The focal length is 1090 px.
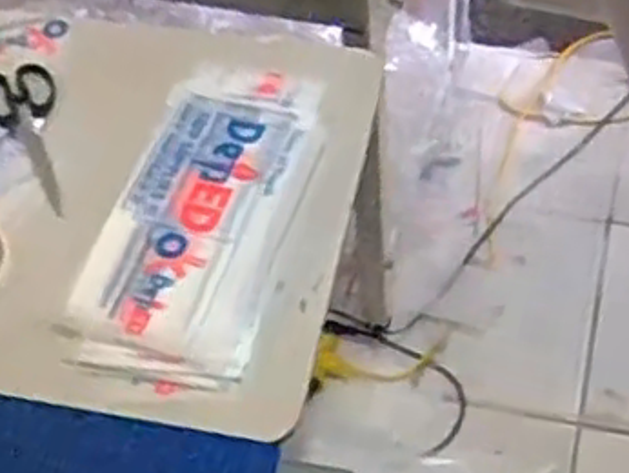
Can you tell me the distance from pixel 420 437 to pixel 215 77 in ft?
2.653

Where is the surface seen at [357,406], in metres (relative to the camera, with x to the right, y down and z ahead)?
(0.065, 0.258, 1.645)

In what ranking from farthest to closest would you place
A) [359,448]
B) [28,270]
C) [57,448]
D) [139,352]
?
[359,448], [28,270], [139,352], [57,448]

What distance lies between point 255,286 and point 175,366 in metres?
0.087

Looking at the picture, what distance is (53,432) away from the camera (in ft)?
2.322

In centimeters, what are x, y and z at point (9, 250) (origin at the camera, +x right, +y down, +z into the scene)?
(-24.6, 1.1, 89.8)

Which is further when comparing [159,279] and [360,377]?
[360,377]

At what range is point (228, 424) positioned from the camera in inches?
31.21

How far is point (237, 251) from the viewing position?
84.5 centimetres

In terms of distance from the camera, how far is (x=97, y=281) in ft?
2.742

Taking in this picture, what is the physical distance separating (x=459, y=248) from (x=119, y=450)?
4.212ft

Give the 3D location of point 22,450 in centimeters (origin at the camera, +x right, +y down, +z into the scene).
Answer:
(-18.6, 13.7, 70.5)

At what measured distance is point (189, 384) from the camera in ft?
2.623

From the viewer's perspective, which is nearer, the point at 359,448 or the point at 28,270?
the point at 28,270

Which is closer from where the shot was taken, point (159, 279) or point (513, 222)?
point (159, 279)

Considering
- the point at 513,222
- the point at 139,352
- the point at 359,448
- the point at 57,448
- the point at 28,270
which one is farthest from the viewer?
the point at 513,222

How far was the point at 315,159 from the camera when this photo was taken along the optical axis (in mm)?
899

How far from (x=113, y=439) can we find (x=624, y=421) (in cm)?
109.3

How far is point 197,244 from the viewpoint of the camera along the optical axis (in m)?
0.853

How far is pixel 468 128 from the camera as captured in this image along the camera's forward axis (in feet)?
5.759

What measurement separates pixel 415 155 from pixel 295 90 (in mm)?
846

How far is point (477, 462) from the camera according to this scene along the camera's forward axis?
5.131 feet

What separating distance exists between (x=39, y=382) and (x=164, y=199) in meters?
0.173
